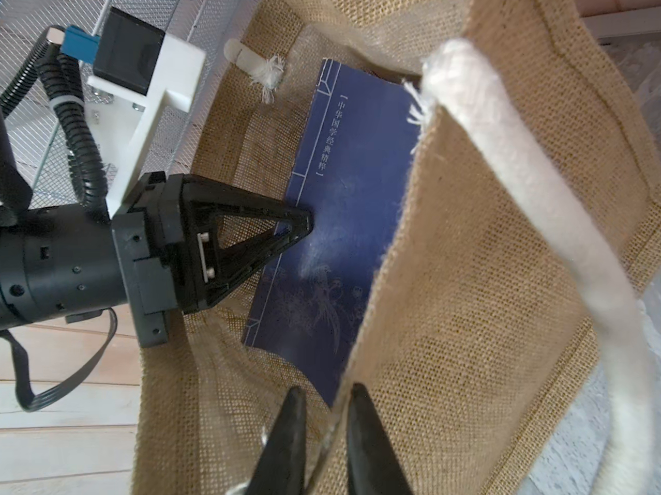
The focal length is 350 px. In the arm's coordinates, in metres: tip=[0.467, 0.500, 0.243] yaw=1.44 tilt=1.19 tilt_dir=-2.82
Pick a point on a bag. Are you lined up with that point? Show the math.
Bag: at (475, 357)
Spot straight below the gripper: (586, 419)
Gap right in the picture ≈ -0.003 m
Gap up in the picture ≈ 0.022 m
Picture right, in the arm's axes = (cos(yaw), sin(yaw)) = (cos(1.44), sin(1.44)) = (0.130, 0.991)
Picture up, in the arm's axes = (-sin(yaw), cos(yaw)) = (-0.991, 0.130)
Move = gap right * picture right + gap up * picture up = -0.003 * (0.130, 0.991) + 0.022 * (-0.991, 0.130) = (-0.022, 0.000) m
Target = tip + move = (0.467, 0.500) + (-0.022, 0.000) = (0.445, 0.500) m
Length of the move = sqrt((-0.022)^2 + 0.000^2) = 0.022 m
Lined up (within 0.02 m)? 0.022 >= 0.02, so no
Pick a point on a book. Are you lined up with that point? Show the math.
Book: at (347, 182)
Spot straight below the gripper: (586, 419)
Gap right in the picture ≈ -0.036 m
Gap up in the picture ≈ 0.107 m
Picture right, in the arm's axes = (cos(yaw), sin(yaw)) = (cos(1.44), sin(1.44)) = (0.130, 0.991)
Picture up, in the arm's axes = (-sin(yaw), cos(yaw)) = (-0.991, 0.130)
Move = gap right * picture right + gap up * picture up = -0.036 * (0.130, 0.991) + 0.107 * (-0.991, 0.130) = (-0.111, -0.022) m
Target = tip + move = (0.467, 0.500) + (-0.111, -0.022) = (0.356, 0.478) m
Length of the move = sqrt((-0.111)^2 + (-0.022)^2) = 0.113 m
Lined up (within 0.02 m)? 0.113 >= 0.02, so no
